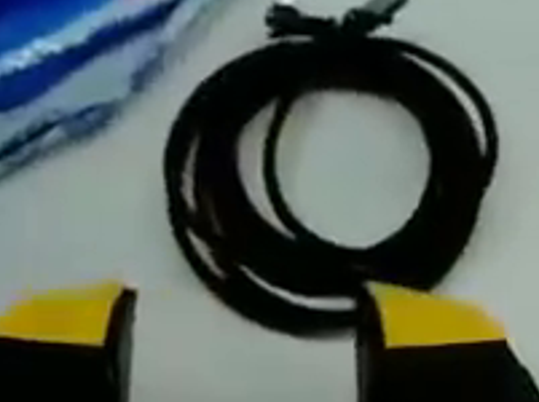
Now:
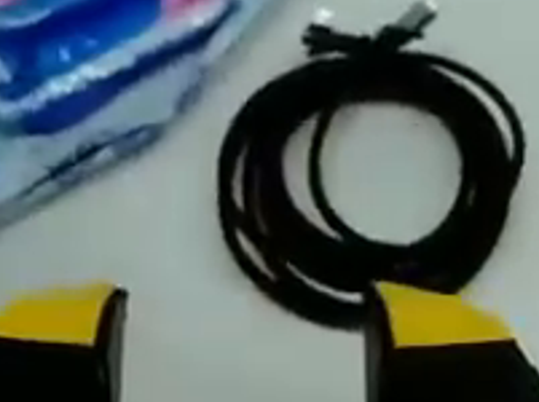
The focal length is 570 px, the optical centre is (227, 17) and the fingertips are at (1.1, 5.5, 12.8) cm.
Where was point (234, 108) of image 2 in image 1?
[190, 89]
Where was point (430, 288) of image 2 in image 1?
[410, 286]
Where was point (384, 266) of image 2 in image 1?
[342, 267]
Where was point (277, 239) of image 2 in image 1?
[228, 234]
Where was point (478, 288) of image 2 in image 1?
[453, 286]
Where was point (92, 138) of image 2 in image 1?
[44, 116]
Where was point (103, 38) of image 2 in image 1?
[60, 12]
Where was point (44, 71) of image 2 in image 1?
out of view
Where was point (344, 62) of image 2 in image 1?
[309, 46]
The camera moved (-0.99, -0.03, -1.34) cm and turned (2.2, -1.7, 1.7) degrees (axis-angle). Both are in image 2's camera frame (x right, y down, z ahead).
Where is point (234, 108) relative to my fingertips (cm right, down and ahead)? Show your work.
Same point in image 1: (190, 89)
Lens distortion: small
With the camera's turn undone = (190, 89) rotated by (-2.2, 1.7, -1.7) degrees = (209, 112)
Parallax in x = 209 - 234 = -25 px
Pixels from centre = 209 - 227 = -18 px
Depth = (focal length · move right - pixels from centre · move ahead) / parallax = (570 · (-0.99) - (-18) · (-1.34)) / (-25) = (-564.3 - 24.12) / (-25) = -588.42 / (-25) = 23.5 cm
Right of the camera = (x - centre x) · depth / focal length = (234 - 227) · 23.5 / 570 = 0.3 cm
Down from the camera = (y - centre y) · depth / focal length = (108 - 17) · 23.5 / 570 = 3.8 cm
Offset = (right, down, depth) - fingertips = (0.3, 3.8, 23.5) - (1.1, 5.5, 12.8) = (-0.8, -1.7, 10.7) cm
Would closing now pinch that exact spot? no
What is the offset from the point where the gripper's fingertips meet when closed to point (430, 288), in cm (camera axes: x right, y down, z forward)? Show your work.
Same point in image 1: (410, 286)
Lens distortion: too large to triangulate
Depth by eye ≈ 15.8 cm
Right of the camera ≈ 6.4 cm
Down from the camera ≈ 8.6 cm
Offset = (right, down, depth) - fingertips = (6.4, 8.6, 15.8) - (1.1, 5.5, 12.8) = (5.3, 3.1, 3.0) cm
Would closing now pinch that exact spot? no
